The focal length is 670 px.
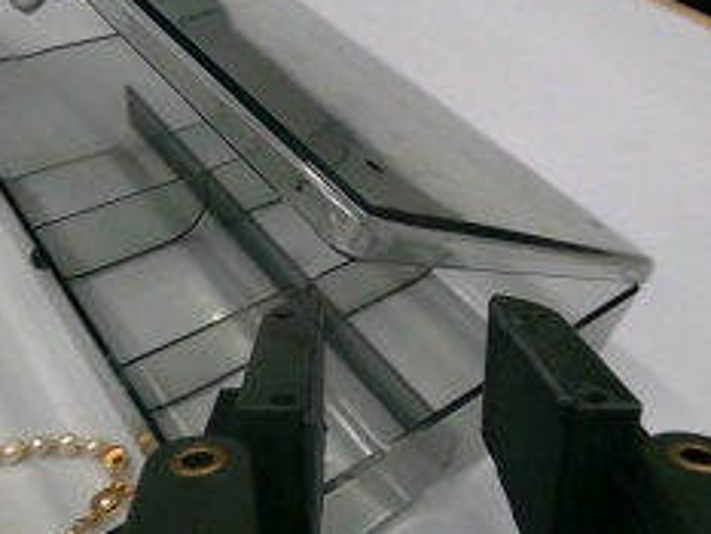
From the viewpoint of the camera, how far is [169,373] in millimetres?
188

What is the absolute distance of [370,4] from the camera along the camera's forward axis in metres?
0.380

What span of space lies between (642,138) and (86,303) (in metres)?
0.250

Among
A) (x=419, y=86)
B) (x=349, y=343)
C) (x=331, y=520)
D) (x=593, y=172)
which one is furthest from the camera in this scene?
(x=419, y=86)

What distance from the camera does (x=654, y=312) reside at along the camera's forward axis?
230 millimetres

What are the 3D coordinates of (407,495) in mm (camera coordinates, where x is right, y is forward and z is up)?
(13, 163, -57)

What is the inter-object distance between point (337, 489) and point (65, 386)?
97mm

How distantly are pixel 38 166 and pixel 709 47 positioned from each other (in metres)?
0.365

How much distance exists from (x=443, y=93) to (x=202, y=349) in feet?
0.610

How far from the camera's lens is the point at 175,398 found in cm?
18.2

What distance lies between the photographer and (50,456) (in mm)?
167

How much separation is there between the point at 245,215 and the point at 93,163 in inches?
3.25

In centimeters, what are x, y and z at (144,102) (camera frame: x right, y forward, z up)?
(-7.5, 23.9, 5.8)

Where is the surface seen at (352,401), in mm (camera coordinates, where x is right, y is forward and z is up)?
(-1, 186, -38)

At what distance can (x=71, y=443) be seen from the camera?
16.9 centimetres

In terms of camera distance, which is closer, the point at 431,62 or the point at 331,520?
the point at 331,520

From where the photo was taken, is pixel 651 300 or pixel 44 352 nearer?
pixel 44 352

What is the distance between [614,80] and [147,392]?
284 millimetres

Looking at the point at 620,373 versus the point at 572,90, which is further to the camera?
the point at 572,90

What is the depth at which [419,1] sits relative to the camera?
15.41 inches

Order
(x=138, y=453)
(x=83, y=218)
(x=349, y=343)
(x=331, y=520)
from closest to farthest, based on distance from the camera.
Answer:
(x=331, y=520) < (x=138, y=453) < (x=349, y=343) < (x=83, y=218)

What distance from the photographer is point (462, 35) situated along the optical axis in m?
0.366

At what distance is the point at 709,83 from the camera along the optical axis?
358 millimetres
